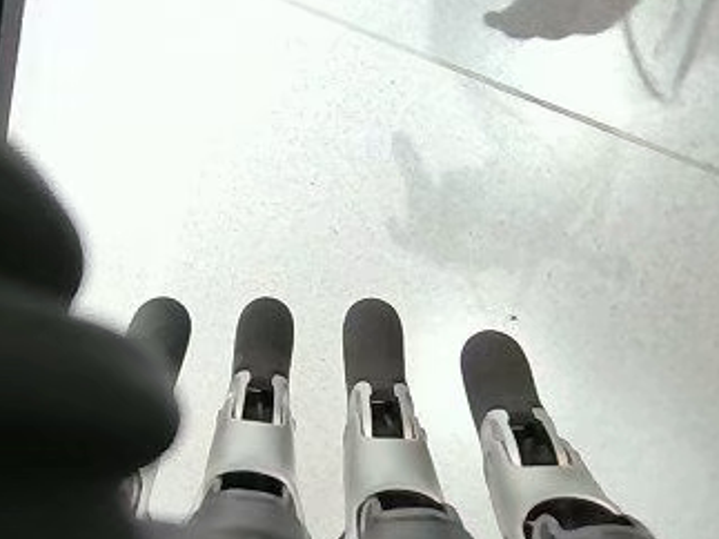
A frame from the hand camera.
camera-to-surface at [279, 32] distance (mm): 654
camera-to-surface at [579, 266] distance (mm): 659
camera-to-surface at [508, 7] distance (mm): 605
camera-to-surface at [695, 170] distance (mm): 609
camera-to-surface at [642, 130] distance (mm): 609
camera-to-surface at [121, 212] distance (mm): 769
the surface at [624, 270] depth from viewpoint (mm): 650
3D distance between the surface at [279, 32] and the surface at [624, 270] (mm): 392
